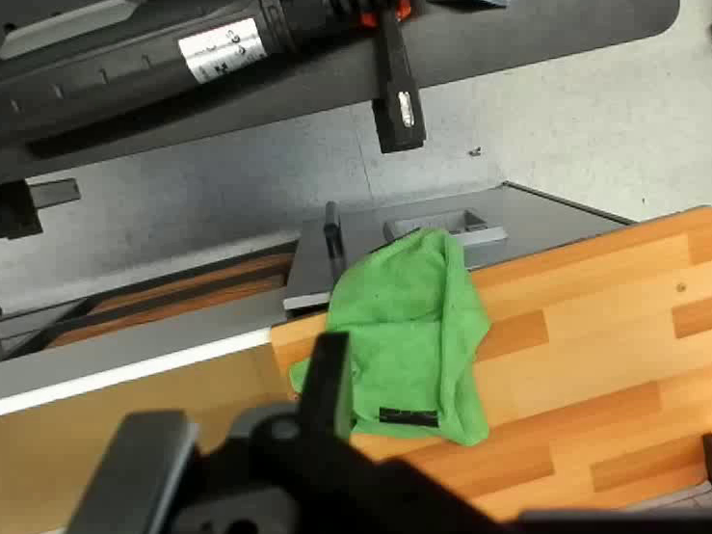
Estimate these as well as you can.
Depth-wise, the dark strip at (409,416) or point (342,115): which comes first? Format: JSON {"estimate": "dark strip at (409,416)"}
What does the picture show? A gripper's view looking down at a cloth lying on a wood-patterned surface, with grey furniture and a pale floor beyond it.
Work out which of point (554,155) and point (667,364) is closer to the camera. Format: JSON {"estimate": "point (667,364)"}
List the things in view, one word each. Cloth, gripper, tabletop, drawer, floor, label
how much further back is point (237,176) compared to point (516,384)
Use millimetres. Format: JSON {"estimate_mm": 519}
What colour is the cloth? The cloth is bright green.
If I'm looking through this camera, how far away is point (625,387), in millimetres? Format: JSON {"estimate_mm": 583}
